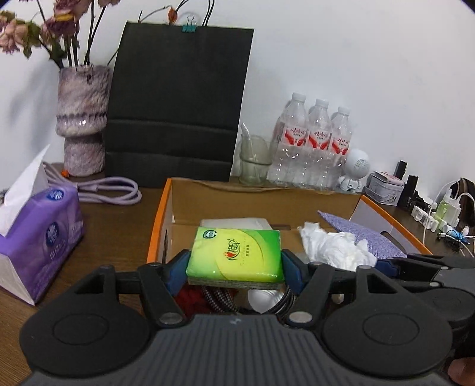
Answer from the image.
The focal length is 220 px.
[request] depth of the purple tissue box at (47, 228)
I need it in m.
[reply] about 0.161m
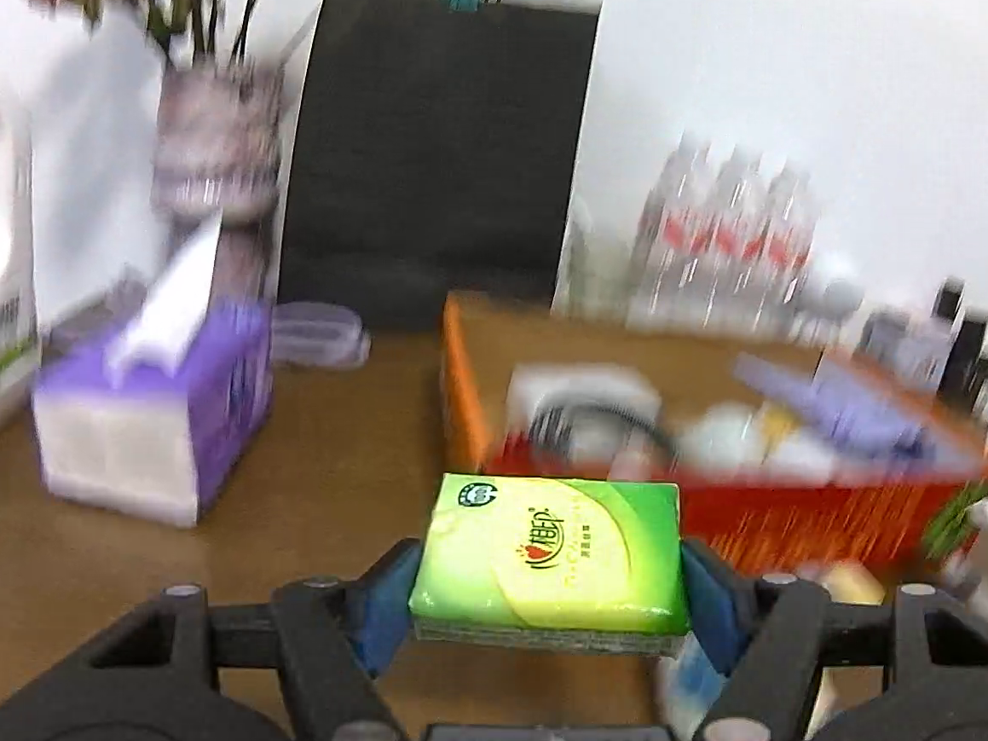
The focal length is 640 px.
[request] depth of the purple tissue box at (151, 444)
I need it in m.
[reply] about 0.257m
